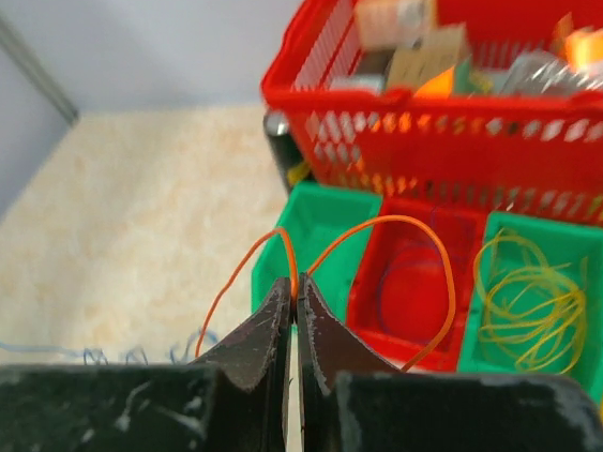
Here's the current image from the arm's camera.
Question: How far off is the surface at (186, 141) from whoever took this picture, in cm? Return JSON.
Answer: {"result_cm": 81}

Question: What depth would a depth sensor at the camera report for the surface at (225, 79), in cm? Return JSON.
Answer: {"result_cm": 82}

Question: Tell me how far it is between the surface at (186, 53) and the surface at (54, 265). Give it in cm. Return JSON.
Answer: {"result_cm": 45}

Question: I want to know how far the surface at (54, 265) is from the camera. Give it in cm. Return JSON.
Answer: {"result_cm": 70}

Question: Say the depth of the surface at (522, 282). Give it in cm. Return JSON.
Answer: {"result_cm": 46}

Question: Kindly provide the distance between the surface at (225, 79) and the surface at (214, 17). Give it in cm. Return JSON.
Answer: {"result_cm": 13}

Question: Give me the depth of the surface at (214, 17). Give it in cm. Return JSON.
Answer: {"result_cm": 72}

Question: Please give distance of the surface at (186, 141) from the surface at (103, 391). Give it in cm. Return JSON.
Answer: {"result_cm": 83}

